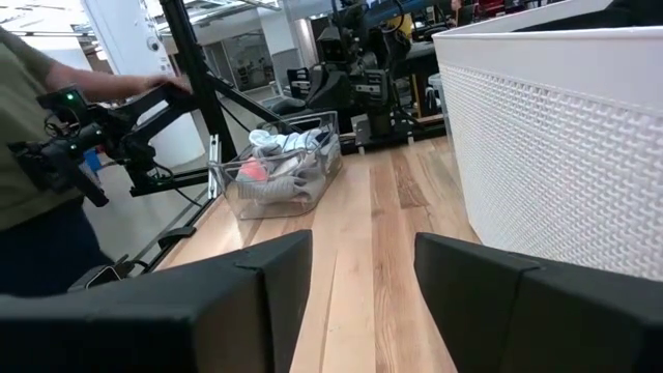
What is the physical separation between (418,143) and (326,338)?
1.679ft

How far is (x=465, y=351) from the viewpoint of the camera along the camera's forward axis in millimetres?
74

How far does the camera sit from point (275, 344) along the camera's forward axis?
0.226 feet

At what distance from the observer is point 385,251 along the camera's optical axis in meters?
0.398

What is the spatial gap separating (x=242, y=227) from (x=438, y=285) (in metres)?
0.494

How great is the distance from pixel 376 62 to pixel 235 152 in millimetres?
385

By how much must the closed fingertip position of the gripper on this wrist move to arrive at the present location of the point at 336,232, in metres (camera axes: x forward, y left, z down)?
(0.354, 0.005, 0.043)

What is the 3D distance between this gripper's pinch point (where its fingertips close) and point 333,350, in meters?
0.216

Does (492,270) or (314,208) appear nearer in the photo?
(492,270)

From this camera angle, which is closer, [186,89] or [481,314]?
[481,314]

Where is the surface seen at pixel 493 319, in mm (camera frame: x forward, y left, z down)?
(61, -30, 24)

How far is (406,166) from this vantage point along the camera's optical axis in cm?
61.9

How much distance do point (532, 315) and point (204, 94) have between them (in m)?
0.767

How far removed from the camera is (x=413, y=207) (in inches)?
18.68

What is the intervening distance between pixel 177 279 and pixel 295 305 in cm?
3.8

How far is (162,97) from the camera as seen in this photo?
76.8 centimetres

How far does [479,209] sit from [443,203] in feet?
0.396

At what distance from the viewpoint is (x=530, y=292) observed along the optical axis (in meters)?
0.060

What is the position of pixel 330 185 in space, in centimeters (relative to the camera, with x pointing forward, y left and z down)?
(61.5, 0.2, -0.4)

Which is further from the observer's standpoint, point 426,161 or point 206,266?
point 426,161

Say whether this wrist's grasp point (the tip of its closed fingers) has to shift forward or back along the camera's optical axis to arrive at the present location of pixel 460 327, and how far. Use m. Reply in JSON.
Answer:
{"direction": "back", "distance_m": 0.033}

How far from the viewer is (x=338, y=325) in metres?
0.311

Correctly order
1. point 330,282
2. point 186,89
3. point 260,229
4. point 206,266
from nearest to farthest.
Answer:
point 206,266 < point 330,282 < point 260,229 < point 186,89

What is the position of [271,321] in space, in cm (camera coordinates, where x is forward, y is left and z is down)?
(6.6, 1.2, 2.6)

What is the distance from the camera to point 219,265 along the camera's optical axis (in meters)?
0.062

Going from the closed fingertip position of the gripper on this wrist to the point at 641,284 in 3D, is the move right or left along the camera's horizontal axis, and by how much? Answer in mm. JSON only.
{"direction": "right", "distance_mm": 39}

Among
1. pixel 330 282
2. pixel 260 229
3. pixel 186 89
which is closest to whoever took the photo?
pixel 330 282
